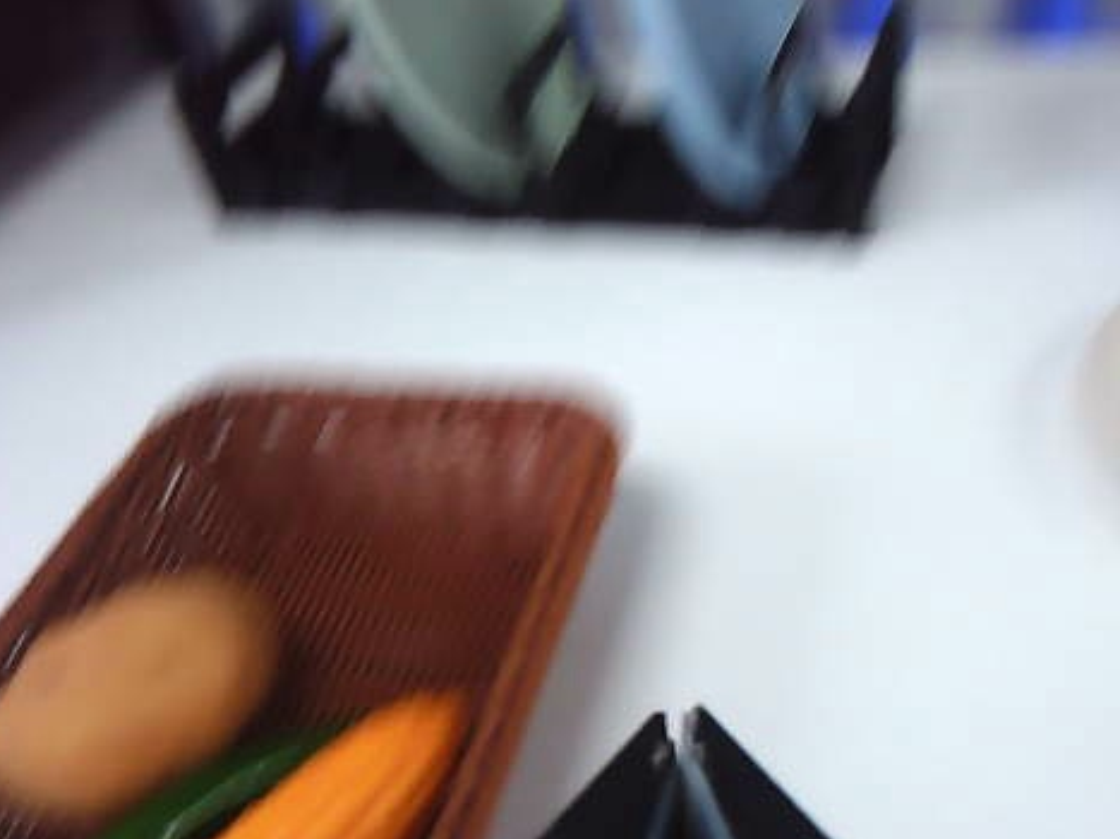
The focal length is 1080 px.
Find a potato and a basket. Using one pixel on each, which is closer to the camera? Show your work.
Potato: pixel (137, 689), depth: about 33.2 cm
Basket: pixel (413, 533), depth: about 45.1 cm
Depths: 33.2 < 45.1
Closer: potato
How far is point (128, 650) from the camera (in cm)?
33.6
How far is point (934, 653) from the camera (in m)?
0.394
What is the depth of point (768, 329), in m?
0.547
